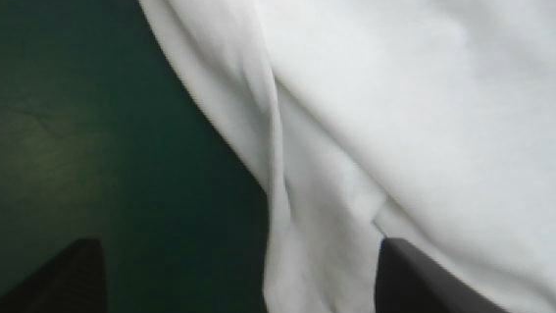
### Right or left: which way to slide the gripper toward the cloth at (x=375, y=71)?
right

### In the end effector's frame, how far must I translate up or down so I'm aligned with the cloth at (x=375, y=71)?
3.7 cm up

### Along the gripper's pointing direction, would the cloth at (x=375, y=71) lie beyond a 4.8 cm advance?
yes

